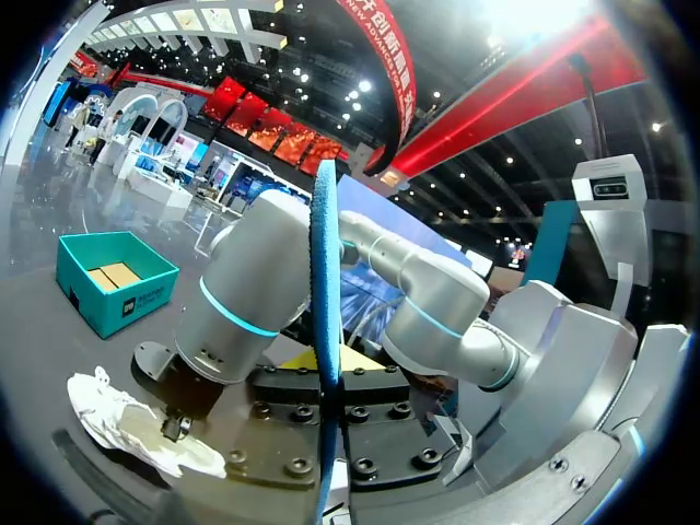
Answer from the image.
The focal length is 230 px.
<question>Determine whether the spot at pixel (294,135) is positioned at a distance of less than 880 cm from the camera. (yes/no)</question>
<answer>Yes</answer>
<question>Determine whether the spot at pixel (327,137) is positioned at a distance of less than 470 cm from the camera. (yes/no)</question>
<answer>No</answer>
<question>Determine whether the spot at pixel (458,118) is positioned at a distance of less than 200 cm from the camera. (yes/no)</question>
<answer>No</answer>
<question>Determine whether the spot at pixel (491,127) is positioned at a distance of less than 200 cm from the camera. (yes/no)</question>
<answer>No</answer>
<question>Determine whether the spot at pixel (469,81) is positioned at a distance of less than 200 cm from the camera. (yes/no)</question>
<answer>No</answer>
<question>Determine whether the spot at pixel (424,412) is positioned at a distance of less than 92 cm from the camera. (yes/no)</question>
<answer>No</answer>
